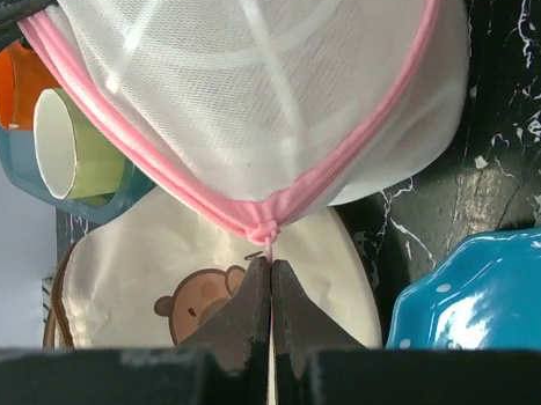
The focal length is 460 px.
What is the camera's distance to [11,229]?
70.4 cm

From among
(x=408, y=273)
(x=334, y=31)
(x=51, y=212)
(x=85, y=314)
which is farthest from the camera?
(x=51, y=212)

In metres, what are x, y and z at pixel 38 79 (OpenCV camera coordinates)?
(-0.219, -0.116, 0.429)

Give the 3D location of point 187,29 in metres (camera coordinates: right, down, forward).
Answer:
(-0.025, -0.051, 0.135)

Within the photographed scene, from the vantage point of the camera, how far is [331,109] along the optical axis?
0.137m

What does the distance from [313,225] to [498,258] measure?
0.322 ft

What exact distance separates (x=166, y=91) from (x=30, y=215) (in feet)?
2.231

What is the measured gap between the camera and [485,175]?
230 millimetres

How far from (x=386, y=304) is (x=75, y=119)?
0.241m

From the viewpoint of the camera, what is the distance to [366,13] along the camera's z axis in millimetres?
138

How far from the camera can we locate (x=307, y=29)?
13.5cm

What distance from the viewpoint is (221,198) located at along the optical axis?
0.138 meters

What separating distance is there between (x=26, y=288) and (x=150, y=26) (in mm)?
732

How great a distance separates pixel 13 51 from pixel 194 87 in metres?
0.371

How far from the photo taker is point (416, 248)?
262mm

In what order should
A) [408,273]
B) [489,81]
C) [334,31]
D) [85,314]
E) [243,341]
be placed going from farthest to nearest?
1. [408,273]
2. [85,314]
3. [489,81]
4. [334,31]
5. [243,341]

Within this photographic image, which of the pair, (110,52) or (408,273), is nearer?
(110,52)

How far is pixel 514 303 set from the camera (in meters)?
0.215

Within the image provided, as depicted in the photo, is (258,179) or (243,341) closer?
(243,341)

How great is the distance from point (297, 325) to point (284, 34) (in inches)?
3.44

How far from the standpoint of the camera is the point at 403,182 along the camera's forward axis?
0.264 metres

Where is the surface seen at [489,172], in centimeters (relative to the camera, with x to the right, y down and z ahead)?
(11.1, -1.5, 22.9)

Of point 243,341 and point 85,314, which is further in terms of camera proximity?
point 85,314
